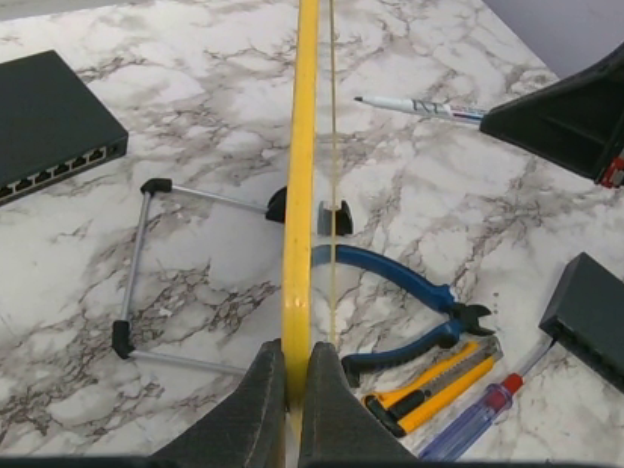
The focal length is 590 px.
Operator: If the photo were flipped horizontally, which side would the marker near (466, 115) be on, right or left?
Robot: left
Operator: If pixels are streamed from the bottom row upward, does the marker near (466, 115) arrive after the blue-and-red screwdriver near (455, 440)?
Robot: yes
